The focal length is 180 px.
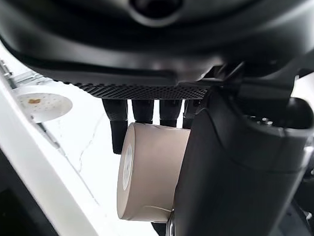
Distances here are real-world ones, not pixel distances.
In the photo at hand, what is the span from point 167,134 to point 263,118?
8.2 centimetres

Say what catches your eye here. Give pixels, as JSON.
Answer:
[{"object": "cup", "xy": [149, 172]}]

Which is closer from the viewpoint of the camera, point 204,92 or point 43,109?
point 204,92

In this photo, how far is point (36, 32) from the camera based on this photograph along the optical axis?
5.3 centimetres

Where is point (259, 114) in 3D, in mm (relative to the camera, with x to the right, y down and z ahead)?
(33, -1, 59)

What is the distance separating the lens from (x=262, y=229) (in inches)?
2.44

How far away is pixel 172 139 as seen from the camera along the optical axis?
0.132 m

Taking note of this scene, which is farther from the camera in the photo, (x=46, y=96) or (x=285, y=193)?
(x=46, y=96)

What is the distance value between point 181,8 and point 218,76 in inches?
1.20

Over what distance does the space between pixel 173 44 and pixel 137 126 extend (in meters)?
0.089

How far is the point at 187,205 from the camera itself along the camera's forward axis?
7.2cm

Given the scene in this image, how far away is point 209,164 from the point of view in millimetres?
62

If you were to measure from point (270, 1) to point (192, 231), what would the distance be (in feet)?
0.254

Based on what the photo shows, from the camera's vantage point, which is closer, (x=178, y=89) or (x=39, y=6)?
(x=39, y=6)

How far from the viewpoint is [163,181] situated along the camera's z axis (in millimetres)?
118

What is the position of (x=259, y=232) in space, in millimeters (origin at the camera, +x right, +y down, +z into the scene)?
(37, 41, 63)

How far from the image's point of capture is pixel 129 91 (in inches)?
3.76

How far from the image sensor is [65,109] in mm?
578
